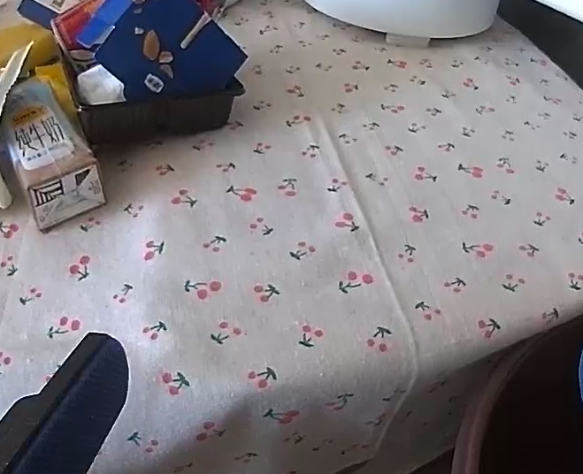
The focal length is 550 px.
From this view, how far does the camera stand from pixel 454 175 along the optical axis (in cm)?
34.0

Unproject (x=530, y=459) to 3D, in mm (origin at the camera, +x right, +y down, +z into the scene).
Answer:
(213, 212, 440)

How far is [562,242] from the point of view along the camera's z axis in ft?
0.975

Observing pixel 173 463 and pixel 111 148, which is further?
pixel 111 148

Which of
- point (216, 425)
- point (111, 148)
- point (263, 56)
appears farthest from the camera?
point (263, 56)

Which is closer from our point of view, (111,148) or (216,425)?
(216,425)

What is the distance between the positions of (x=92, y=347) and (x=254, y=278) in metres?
0.175

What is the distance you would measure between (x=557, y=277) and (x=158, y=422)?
22.0 cm

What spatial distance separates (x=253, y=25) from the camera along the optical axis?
1.596 ft

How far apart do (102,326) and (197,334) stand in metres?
0.050

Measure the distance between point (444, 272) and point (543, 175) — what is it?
0.412 feet

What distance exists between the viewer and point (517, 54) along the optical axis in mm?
479

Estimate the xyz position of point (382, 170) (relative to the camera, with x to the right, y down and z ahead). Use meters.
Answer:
(0.058, -0.042, 0.343)

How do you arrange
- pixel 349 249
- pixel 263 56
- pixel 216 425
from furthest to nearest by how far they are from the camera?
pixel 263 56 > pixel 349 249 > pixel 216 425

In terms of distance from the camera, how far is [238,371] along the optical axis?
238mm

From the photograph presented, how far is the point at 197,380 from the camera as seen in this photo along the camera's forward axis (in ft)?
0.771

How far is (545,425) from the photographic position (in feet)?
1.289

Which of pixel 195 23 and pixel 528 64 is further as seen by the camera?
pixel 528 64

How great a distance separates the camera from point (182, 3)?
1.046 feet

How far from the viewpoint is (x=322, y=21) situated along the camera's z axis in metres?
0.503

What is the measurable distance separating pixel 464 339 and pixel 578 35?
1.654 ft

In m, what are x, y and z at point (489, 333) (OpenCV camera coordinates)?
(0.097, 0.050, 0.256)

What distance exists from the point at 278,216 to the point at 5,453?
24.3 cm
